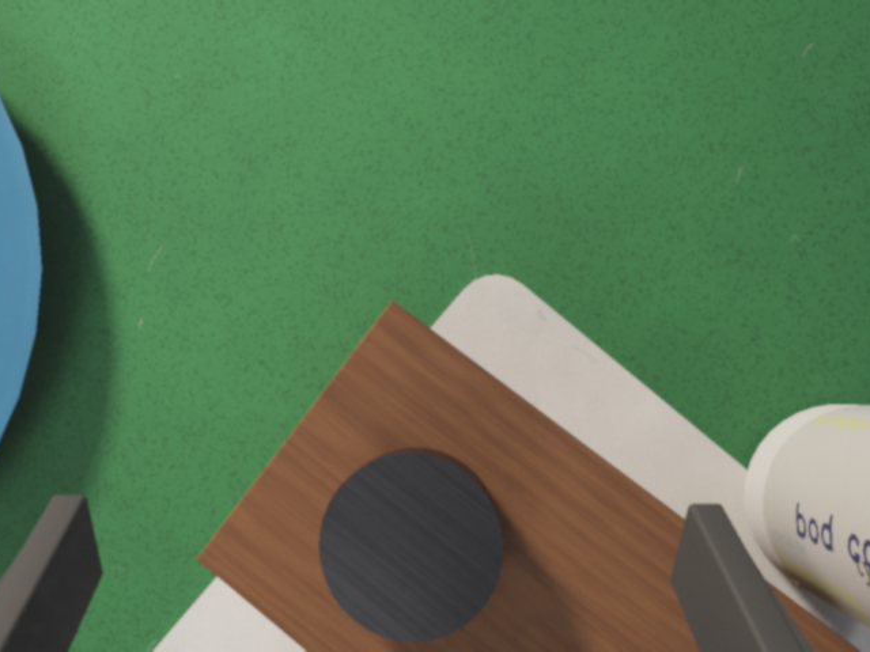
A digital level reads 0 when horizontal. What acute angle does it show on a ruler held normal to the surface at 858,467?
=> 0 deg
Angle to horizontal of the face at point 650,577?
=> 0 deg
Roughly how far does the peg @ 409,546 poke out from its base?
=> 2 cm
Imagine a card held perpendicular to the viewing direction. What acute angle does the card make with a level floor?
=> 5 deg
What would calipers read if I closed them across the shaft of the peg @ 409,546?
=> 4 cm
